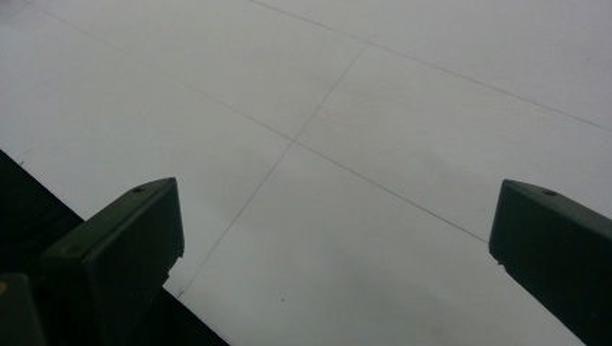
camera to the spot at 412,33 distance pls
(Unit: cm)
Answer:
About 22.0 cm.
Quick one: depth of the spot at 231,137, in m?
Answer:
About 0.202 m.
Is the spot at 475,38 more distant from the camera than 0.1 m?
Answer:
Yep.
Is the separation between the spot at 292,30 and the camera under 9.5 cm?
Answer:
Nope.
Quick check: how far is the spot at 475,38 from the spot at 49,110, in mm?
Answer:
About 310 mm.
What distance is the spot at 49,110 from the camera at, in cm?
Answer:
About 23.3 cm.
